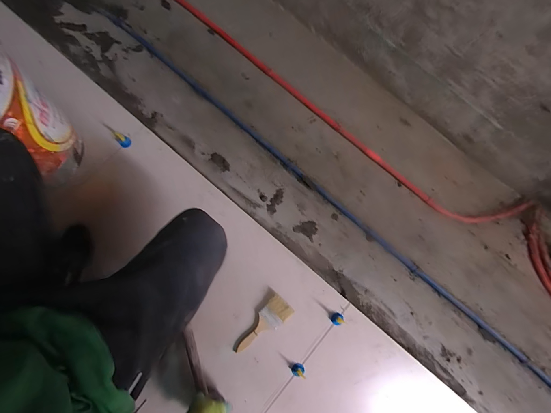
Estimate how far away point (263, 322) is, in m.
0.750
